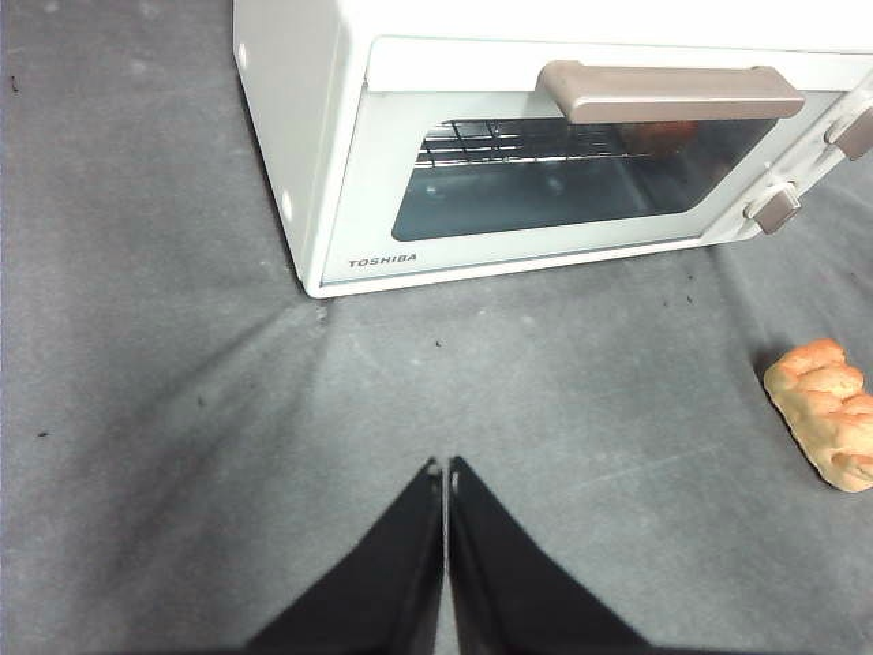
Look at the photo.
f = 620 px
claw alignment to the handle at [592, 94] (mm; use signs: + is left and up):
[-57, 72]
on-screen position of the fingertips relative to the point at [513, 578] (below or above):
above
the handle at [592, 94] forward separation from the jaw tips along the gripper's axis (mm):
146
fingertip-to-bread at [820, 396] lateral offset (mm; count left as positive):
-253
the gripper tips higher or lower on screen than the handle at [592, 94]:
lower
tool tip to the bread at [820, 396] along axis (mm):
264
